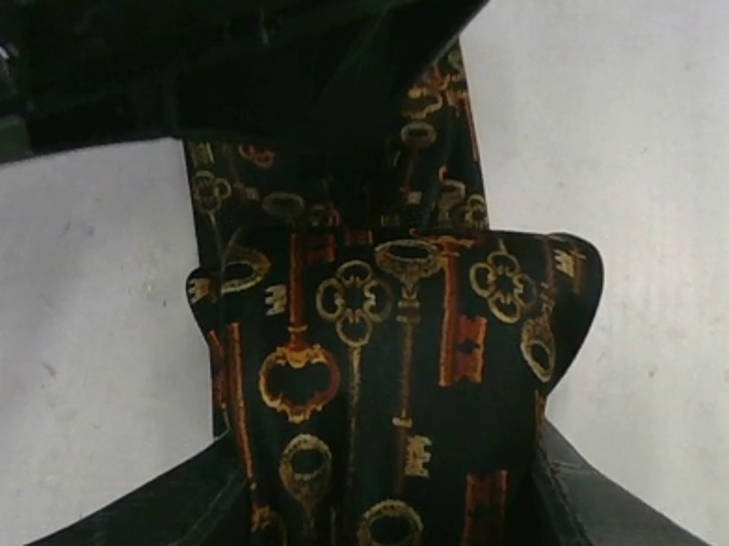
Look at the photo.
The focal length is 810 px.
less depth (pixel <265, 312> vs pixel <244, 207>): pixel <265, 312>
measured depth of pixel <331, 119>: 7 in
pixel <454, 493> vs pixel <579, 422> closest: pixel <454, 493>
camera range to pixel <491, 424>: 4 in
